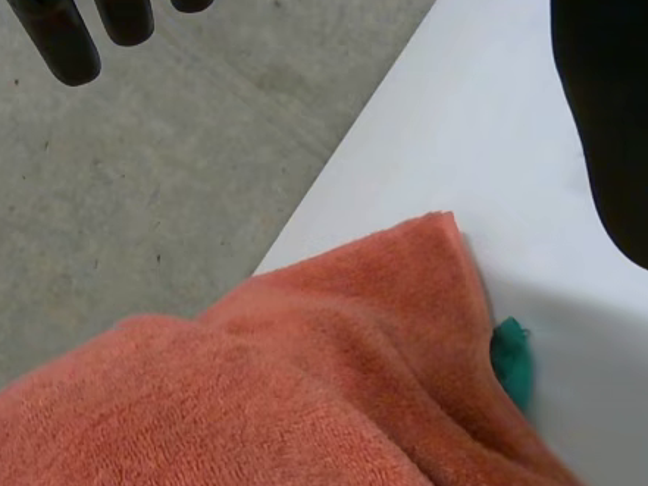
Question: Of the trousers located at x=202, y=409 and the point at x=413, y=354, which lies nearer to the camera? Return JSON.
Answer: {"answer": null}

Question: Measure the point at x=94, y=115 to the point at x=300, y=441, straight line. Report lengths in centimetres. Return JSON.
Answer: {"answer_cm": 48.5}

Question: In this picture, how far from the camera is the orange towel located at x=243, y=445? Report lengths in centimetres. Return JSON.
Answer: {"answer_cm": 20.4}

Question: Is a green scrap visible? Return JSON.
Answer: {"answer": true}

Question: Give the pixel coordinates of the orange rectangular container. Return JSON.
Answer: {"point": null}

